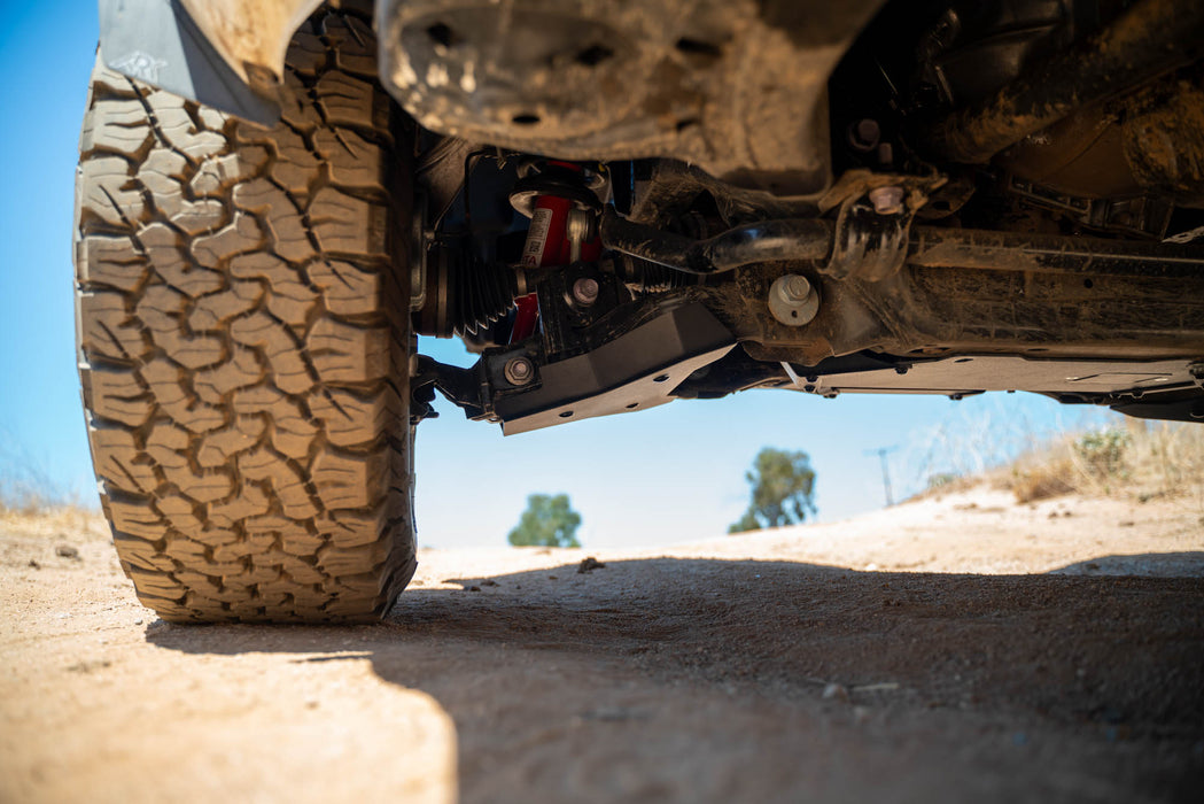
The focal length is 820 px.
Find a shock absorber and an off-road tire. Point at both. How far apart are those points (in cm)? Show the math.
Shock absorber: at (554, 224), depth ≈ 95.9 cm
Off-road tire: at (253, 339), depth ≈ 70.4 cm
Offset across the image ≈ 28.7 cm
Depth offset = 95.9 - 70.4 = 25.5 cm
Straight-line distance = sqrt(offset across the image^2 + depth offset^2) = sqrt(28.7^2 + 25.5^2) = 38.4 cm
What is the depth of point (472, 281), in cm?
100.8
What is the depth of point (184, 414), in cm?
71.2
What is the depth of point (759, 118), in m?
0.558
